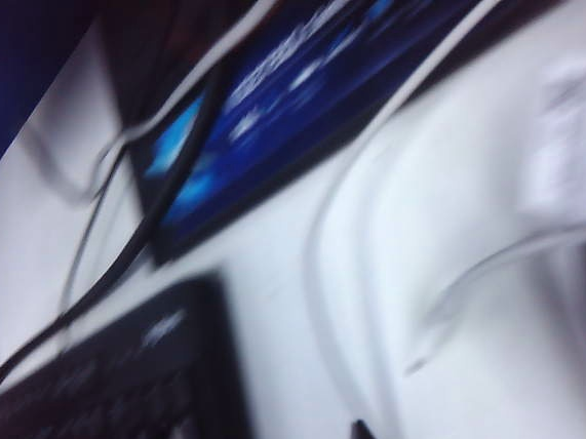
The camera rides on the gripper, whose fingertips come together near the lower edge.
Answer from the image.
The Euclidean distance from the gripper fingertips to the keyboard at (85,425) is 224 millimetres.
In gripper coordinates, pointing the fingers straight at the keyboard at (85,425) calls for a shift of 123 millimetres left and 149 millimetres down.
